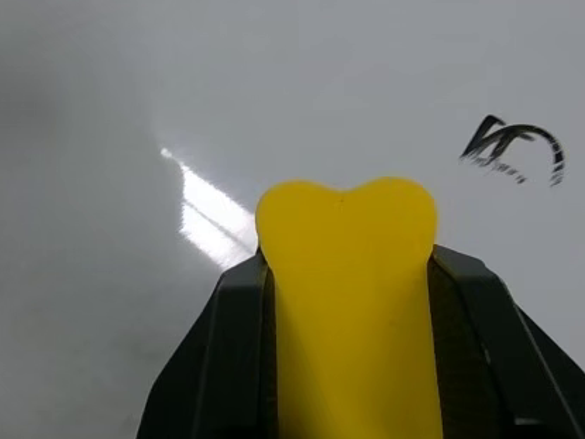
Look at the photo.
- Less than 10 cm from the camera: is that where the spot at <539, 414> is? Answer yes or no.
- yes
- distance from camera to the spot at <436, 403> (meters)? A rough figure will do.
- It's 0.09 m away.
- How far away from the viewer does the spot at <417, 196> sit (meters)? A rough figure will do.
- Depth: 0.10 m.
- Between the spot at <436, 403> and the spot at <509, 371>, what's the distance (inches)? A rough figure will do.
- Looks like 1 in.
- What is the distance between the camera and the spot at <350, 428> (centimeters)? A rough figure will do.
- Close to 8 cm.
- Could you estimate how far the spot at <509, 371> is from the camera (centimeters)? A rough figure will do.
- Approximately 7 cm.
